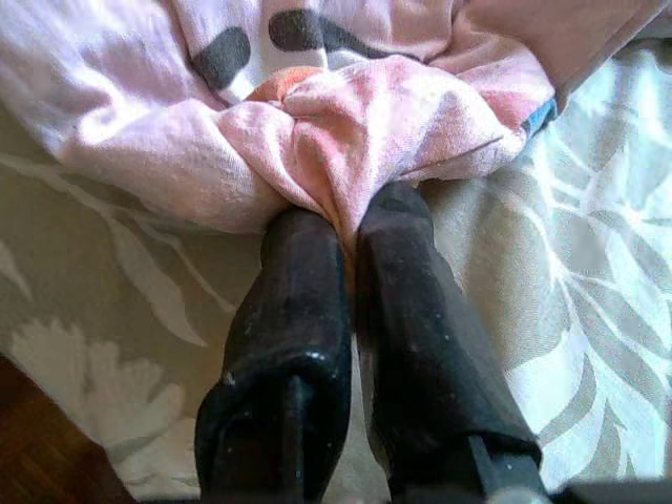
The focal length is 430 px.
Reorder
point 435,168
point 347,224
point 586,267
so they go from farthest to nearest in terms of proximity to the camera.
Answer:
point 586,267 → point 435,168 → point 347,224

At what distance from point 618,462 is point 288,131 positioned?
120mm

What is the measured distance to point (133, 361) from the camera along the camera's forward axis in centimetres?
11.7

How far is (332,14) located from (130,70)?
0.052 metres

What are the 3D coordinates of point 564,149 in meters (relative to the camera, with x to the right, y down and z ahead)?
(0.070, -0.030, 0.128)

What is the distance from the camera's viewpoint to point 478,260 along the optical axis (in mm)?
114

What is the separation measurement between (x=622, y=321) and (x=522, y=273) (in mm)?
35

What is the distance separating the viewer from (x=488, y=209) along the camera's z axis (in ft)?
0.381

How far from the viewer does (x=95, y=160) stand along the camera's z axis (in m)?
0.089

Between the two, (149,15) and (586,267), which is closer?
(149,15)

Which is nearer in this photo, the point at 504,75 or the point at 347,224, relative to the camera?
the point at 347,224

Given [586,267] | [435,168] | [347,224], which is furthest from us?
[586,267]

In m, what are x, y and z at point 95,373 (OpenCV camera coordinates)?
(-0.068, 0.035, 0.118)

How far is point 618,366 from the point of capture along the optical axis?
0.386ft

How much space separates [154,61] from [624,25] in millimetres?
127

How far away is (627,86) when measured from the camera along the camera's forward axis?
140 mm

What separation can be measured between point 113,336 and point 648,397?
0.151 metres

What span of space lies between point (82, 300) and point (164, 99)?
0.061 meters

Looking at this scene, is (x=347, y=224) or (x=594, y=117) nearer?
(x=347, y=224)

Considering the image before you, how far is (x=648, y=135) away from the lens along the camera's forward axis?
14.0 centimetres

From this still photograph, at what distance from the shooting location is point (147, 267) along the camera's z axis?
0.373ft

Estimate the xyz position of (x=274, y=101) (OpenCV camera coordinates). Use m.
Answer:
(-0.014, -0.033, 0.095)

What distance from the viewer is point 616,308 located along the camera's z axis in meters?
0.122
